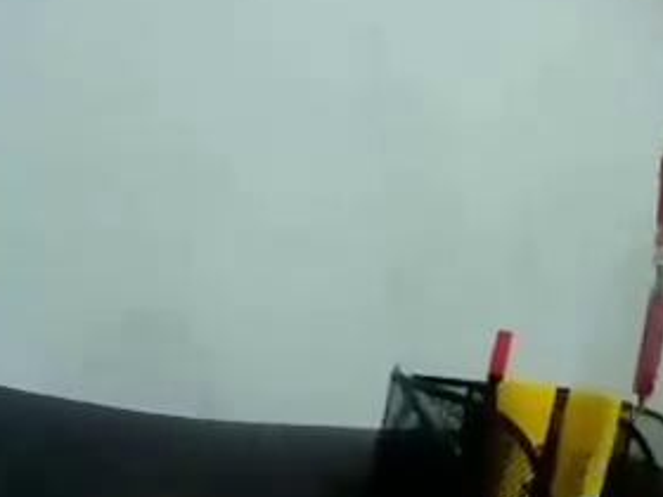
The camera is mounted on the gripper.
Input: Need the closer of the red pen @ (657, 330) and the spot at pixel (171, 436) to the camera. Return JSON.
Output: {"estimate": "red pen @ (657, 330)"}
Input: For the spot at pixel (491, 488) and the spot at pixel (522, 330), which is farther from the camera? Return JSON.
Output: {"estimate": "spot at pixel (522, 330)"}
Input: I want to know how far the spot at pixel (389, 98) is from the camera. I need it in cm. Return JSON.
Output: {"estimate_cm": 59.4}
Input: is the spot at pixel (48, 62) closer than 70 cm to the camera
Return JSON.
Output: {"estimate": true}
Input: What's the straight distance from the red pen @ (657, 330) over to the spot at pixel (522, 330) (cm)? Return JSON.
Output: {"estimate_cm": 51.6}
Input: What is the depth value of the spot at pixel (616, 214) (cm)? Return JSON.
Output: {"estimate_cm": 81.5}
